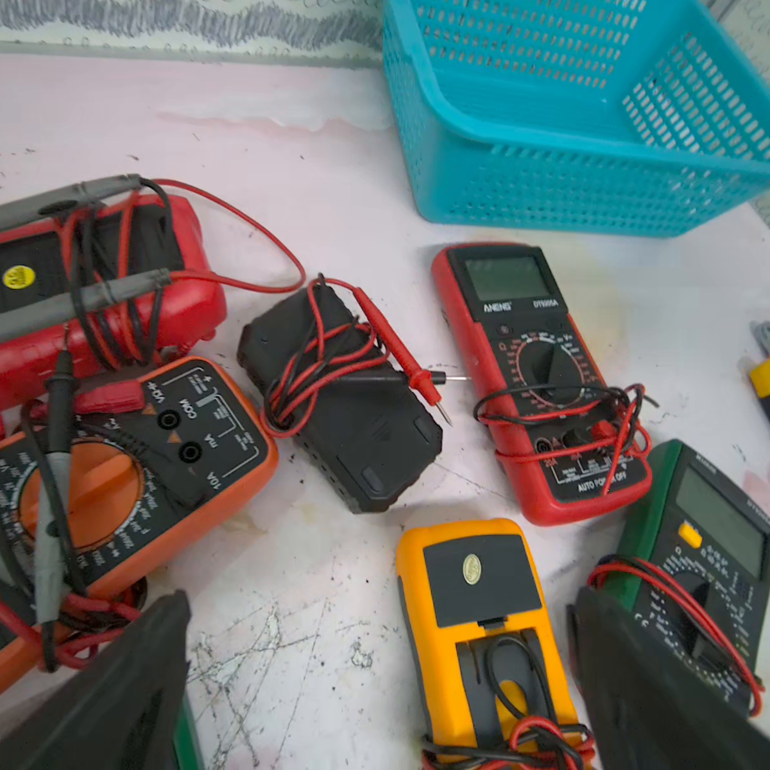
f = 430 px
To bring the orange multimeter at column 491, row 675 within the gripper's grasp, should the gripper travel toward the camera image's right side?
yes
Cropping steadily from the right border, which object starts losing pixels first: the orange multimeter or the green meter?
the green meter
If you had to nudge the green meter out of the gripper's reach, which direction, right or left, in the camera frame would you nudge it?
right
